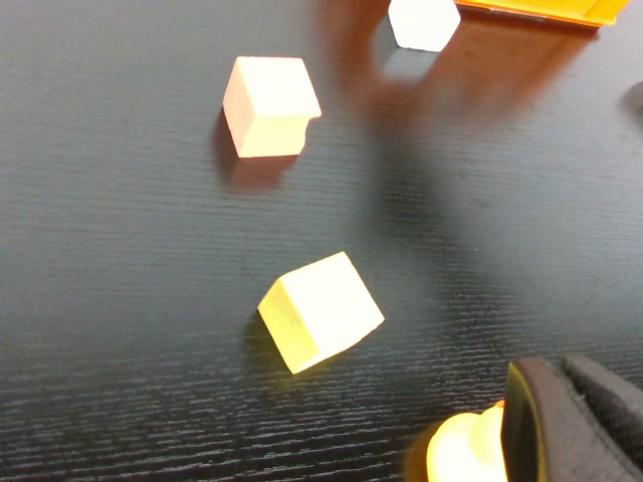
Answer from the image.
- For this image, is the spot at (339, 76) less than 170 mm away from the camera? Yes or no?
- no
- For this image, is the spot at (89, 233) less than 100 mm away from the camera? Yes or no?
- no
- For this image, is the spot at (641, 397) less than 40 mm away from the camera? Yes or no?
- no
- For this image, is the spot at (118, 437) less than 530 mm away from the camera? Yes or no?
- yes
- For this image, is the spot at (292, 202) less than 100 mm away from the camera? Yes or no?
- no
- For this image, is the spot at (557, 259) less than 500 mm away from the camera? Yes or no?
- yes
